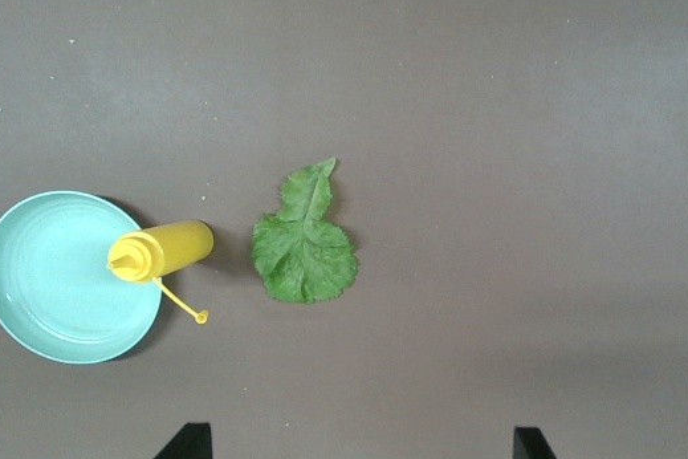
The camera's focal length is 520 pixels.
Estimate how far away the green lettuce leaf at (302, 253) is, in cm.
60.3
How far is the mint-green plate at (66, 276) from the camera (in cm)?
58.2
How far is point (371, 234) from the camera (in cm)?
59.8
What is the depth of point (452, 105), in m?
0.579
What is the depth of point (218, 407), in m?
0.626
